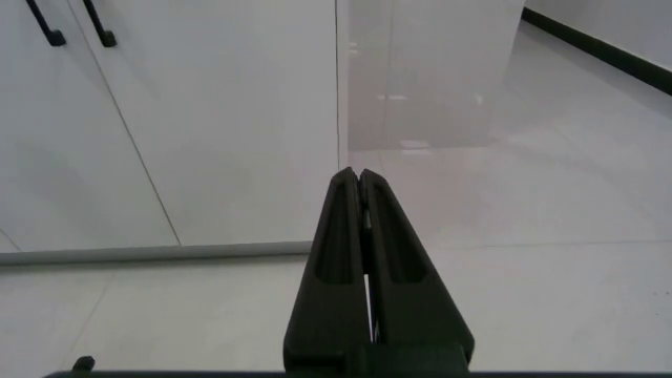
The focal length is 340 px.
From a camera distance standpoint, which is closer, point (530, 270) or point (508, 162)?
point (530, 270)

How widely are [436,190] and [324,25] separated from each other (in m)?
0.687

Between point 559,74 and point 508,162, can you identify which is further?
point 559,74

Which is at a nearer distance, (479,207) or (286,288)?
(286,288)

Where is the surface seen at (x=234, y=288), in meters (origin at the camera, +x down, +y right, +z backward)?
(0.236, -0.241, -0.824)

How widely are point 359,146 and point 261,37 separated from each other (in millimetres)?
798

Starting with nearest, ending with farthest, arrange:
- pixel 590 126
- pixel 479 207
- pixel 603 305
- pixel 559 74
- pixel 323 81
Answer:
pixel 323 81 → pixel 603 305 → pixel 479 207 → pixel 590 126 → pixel 559 74

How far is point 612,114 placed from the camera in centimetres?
134.0

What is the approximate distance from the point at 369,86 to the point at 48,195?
901 millimetres

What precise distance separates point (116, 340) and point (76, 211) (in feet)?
0.971

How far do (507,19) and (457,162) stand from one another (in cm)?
44.7

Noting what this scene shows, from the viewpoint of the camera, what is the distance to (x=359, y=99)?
1166 millimetres

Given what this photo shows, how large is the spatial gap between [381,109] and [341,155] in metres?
0.605

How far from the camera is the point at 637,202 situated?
1.001 metres

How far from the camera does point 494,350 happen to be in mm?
705

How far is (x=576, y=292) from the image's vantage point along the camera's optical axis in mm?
796

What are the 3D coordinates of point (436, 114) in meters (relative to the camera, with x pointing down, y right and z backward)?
(-0.263, 0.356, -1.212)

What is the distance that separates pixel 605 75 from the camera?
1585 millimetres

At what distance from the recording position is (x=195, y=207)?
0.733 metres

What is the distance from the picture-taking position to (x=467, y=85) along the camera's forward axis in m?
1.144

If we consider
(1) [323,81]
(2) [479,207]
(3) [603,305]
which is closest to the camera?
(1) [323,81]

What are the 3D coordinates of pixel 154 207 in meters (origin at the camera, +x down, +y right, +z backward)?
(0.038, -0.386, -0.734)

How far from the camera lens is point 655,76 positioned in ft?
5.203
